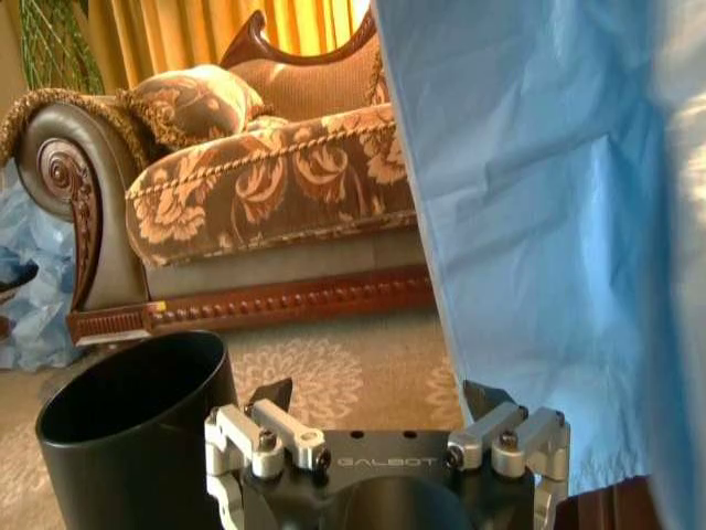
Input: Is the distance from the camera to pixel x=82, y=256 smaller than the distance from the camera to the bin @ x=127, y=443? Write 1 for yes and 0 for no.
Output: 0
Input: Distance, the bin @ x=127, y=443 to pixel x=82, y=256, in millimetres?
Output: Looks like 875 millimetres.
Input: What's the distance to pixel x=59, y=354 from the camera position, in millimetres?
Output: That's 1185 millimetres.
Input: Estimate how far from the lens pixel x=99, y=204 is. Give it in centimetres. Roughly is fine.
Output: Around 99 centimetres.
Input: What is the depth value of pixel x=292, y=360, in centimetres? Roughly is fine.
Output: It's roughly 102 centimetres from the lens.
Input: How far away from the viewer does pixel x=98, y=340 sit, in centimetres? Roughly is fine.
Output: Somewhere near 107 centimetres.
